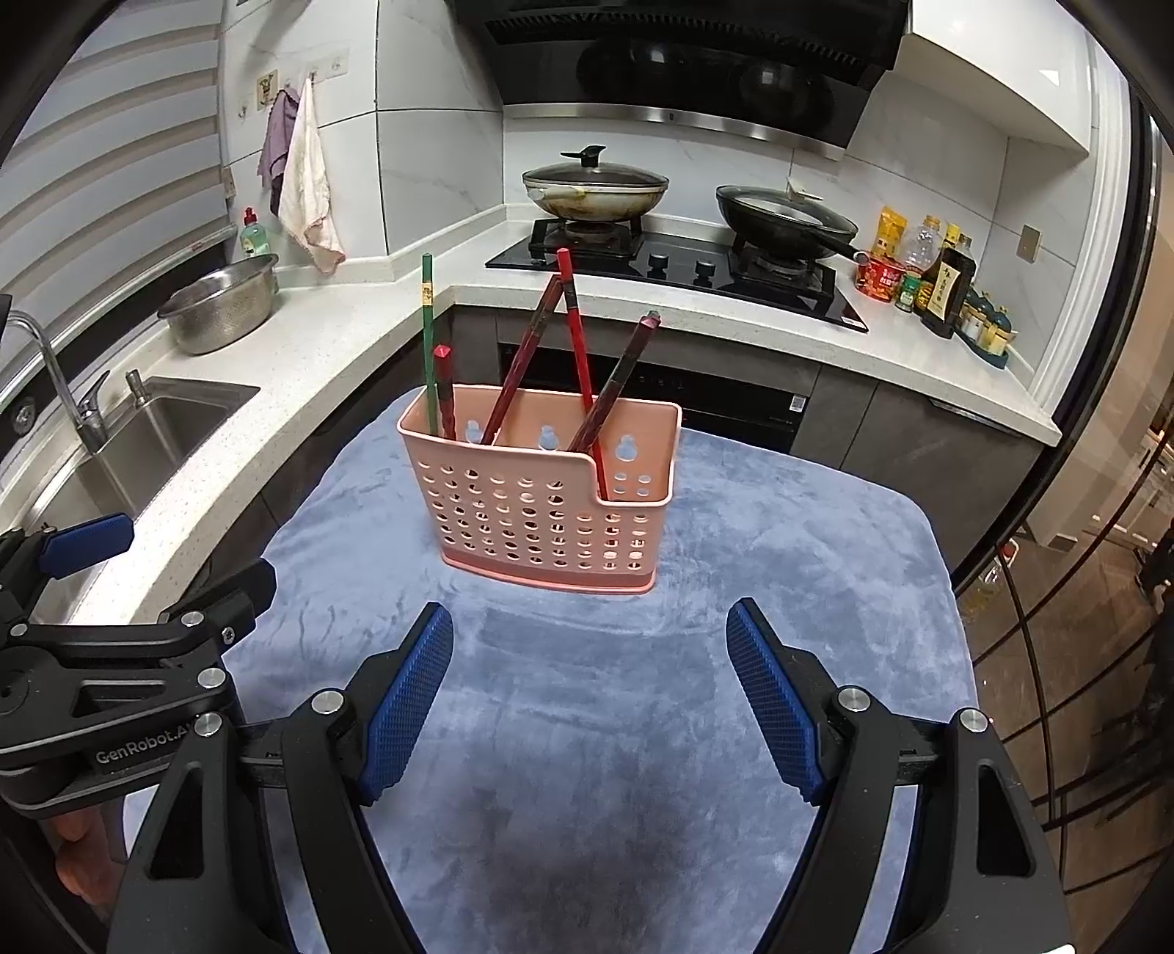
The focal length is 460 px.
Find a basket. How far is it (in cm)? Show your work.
Location: (519, 511)
Edge pixels: (417, 477), (669, 501)
Size in the image = √((669 − 417)² + (501 − 477)²) = 253 px
Real size ≈ 17.8 cm
Depth = focal length × real size / size in the image = 460 × 17.8 / 253 = 32.4 cm
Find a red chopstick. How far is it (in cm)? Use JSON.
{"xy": [564, 253], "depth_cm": 24.6}
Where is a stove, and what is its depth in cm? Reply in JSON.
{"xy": [621, 249], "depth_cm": 88.1}
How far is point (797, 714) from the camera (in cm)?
7.1
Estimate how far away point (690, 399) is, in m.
0.828
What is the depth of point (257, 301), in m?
0.610
